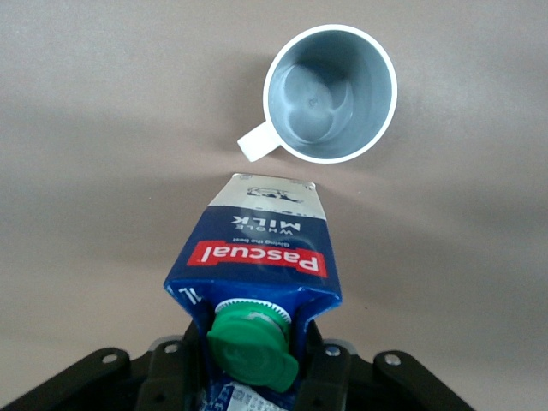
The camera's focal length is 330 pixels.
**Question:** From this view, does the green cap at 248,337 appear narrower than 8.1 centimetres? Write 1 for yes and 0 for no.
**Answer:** 1

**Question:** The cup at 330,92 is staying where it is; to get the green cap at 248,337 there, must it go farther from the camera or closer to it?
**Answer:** Farther

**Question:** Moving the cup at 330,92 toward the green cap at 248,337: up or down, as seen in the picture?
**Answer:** Down

